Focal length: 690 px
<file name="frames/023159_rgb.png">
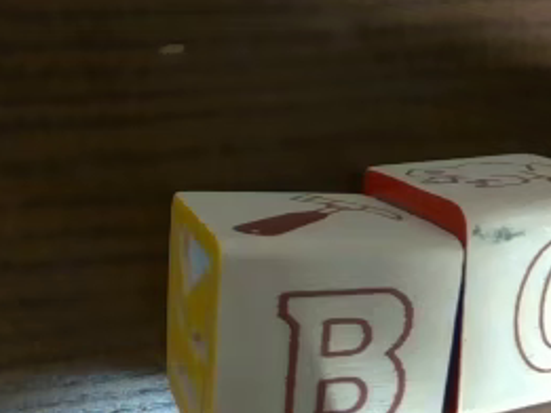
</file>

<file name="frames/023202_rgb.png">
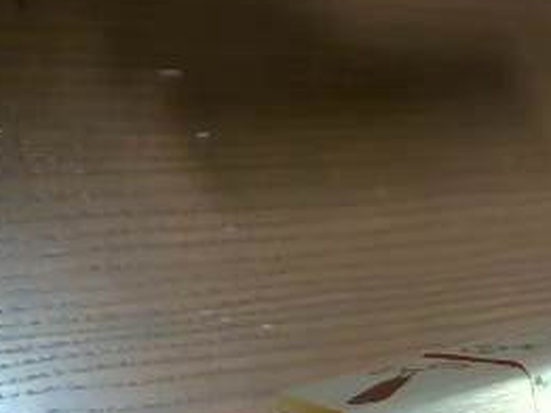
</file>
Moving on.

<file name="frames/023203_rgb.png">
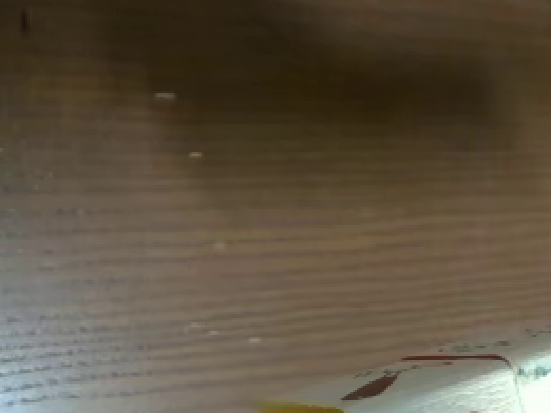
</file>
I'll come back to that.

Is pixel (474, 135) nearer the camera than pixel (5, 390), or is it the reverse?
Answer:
pixel (5, 390)
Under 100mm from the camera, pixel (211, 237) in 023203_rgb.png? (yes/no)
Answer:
no
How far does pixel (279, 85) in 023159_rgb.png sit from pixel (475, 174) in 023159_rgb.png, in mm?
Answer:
31
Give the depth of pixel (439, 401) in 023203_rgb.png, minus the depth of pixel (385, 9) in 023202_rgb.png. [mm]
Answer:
-102
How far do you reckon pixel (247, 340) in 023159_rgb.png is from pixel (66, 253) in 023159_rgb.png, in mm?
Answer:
35
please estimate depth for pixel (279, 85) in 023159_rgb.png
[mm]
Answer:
101
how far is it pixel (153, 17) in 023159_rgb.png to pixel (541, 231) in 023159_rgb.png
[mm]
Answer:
57
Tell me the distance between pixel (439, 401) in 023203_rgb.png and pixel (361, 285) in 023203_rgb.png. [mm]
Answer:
121
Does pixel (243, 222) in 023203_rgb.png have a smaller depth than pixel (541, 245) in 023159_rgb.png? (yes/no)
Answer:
no
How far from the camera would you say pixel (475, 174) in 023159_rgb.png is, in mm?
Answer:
98
